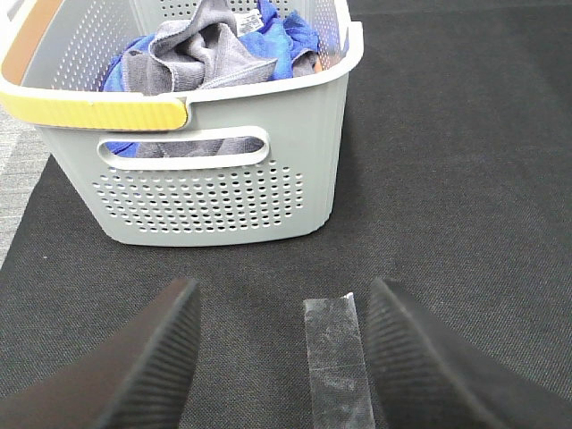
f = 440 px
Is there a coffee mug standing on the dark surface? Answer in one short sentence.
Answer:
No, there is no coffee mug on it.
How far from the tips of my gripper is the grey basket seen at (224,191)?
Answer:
0.245 m
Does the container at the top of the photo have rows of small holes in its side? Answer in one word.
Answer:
Yes
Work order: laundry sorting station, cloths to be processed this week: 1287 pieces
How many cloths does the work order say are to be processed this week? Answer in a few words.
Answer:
1287 pieces
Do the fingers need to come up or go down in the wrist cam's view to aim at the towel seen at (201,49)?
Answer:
Up
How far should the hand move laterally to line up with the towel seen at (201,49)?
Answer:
0.070 m left
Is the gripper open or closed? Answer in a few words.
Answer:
It is open.
